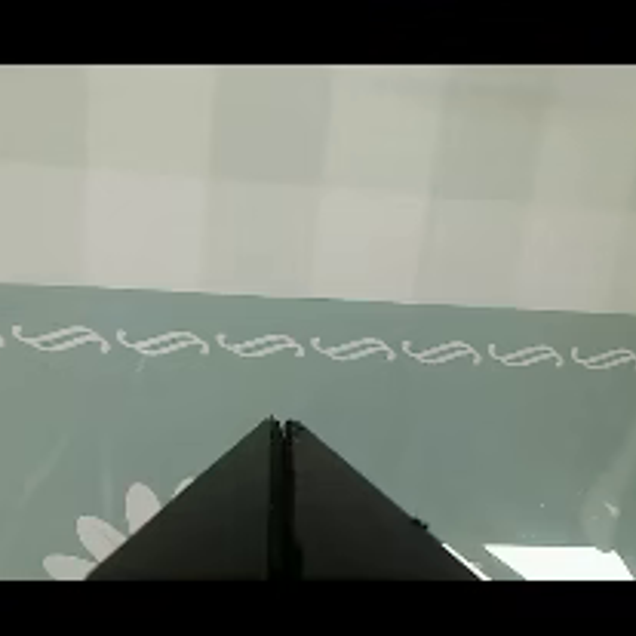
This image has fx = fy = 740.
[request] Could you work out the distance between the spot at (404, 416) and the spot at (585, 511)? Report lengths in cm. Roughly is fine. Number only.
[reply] 10
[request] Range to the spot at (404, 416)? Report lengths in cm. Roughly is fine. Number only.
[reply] 29
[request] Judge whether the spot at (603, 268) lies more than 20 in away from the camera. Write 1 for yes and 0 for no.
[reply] 0
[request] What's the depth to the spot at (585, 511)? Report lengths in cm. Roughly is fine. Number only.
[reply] 32
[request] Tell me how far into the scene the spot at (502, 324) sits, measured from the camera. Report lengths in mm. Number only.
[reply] 293
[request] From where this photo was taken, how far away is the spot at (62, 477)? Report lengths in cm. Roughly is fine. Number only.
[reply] 27
